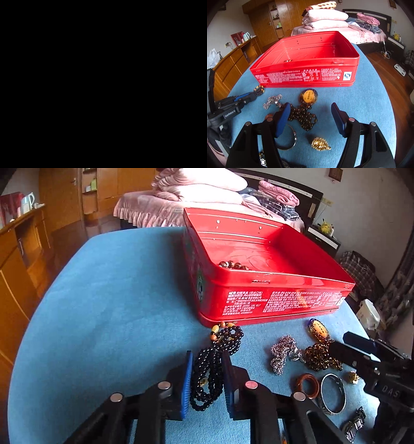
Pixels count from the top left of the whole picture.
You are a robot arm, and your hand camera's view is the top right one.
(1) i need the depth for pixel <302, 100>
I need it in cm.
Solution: The camera is 14.7 centimeters from pixel <302, 100>.
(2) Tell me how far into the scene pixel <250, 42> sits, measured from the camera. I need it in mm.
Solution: 1239 millimeters or so.
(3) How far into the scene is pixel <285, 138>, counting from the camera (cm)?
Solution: Its depth is about 10.6 centimeters.
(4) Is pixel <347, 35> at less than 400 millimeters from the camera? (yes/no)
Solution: No.
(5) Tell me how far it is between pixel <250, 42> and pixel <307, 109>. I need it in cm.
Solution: I'd say 203.4 centimeters.
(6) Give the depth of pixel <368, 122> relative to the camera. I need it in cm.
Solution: The depth is 9.7 centimeters.
